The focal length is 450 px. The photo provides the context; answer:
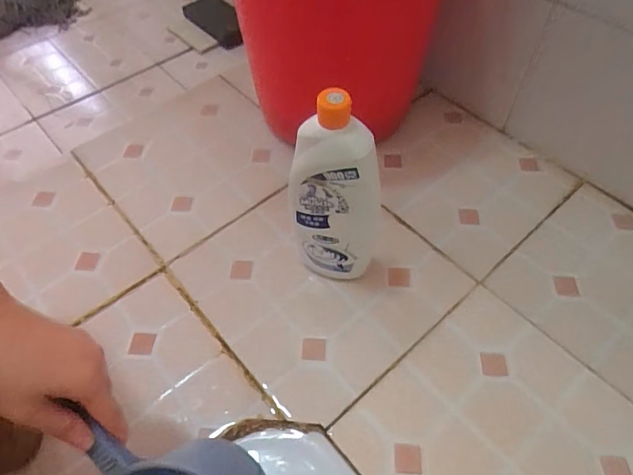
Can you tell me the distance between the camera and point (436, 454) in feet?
1.53

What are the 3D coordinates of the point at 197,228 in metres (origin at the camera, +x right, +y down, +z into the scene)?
(-0.171, -0.012, 0.641)

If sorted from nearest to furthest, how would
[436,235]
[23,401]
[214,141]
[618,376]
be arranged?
[23,401] < [618,376] < [436,235] < [214,141]

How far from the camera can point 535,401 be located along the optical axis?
1.623 ft

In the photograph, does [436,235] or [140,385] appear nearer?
[140,385]

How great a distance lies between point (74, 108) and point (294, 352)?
79.6 cm

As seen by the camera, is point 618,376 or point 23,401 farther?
point 618,376

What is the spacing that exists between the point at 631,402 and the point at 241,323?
17.82 inches

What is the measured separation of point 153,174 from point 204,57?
1.723ft

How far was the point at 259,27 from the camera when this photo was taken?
753mm

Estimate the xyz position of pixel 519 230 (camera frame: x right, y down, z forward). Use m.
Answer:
(0.284, -0.010, 0.623)

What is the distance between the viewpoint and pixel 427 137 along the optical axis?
0.72 meters

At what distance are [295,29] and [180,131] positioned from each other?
0.26 metres

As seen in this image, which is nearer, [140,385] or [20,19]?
[140,385]

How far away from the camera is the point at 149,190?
0.70 meters

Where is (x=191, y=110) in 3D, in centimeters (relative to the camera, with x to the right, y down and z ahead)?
(-22.5, -23.0, 80.6)

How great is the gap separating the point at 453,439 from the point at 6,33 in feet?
4.40

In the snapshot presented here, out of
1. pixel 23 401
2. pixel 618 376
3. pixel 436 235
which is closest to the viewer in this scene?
pixel 23 401

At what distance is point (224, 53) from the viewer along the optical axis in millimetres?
1084

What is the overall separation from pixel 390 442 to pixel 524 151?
50.3 cm

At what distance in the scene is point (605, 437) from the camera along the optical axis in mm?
469

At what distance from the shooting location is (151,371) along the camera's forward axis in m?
0.53

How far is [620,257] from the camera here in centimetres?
60.5
